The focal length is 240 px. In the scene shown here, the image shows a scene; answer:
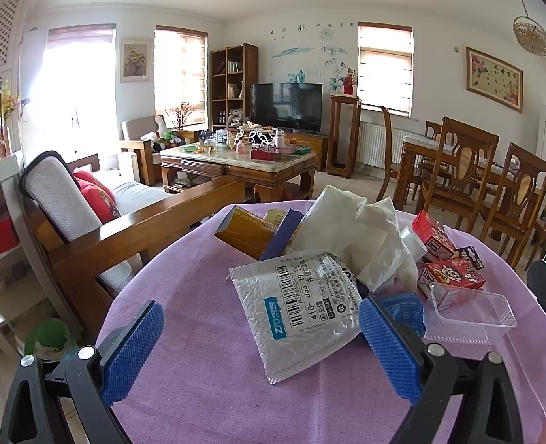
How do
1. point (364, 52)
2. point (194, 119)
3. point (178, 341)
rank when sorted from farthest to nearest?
point (194, 119)
point (364, 52)
point (178, 341)

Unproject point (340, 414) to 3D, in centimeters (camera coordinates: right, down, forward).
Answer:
(4.9, 13.1, 12.4)

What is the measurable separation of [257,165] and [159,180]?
1510 mm

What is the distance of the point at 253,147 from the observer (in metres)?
2.12

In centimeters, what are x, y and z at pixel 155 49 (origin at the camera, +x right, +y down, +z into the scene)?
(-176.2, -272.0, 275.6)

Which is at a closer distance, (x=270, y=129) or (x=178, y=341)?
(x=178, y=341)

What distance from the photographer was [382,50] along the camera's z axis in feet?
8.66

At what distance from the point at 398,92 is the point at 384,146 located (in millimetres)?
872

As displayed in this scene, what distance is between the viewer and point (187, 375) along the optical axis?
0.485ft

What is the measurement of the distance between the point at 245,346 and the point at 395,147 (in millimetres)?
3450

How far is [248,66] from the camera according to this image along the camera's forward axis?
350.0 cm

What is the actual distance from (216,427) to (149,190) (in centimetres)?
167.3

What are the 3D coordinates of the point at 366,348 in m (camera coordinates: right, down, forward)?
(0.082, 0.106, 0.177)

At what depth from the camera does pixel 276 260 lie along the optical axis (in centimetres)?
20.6

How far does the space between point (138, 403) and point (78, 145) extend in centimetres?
342.7

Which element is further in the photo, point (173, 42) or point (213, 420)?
point (173, 42)

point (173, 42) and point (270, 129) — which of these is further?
point (173, 42)

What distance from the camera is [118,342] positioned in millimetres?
66

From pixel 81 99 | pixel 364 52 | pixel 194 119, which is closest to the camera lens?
pixel 81 99

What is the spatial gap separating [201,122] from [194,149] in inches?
84.44

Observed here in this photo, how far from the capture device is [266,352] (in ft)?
0.51

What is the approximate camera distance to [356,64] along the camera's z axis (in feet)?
9.51

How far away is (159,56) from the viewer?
2862 millimetres
